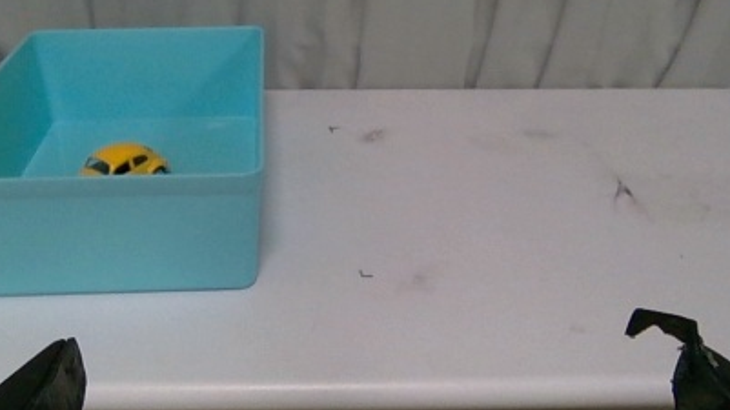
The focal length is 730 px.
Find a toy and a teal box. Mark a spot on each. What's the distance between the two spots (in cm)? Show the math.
Toy: pixel (119, 159), depth ≈ 60.6 cm
Teal box: pixel (70, 108), depth ≈ 75.1 cm
Gap in the image plane ≈ 10.5 cm
Depth gap = 75.1 - 60.6 = 14.5 cm
Distance = sqrt(gap in the image plane^2 + depth gap^2) = sqrt(10.5^2 + 14.5^2) = 17.9 cm
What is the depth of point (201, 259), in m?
0.484
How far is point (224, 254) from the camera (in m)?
0.483
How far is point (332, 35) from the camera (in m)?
0.748
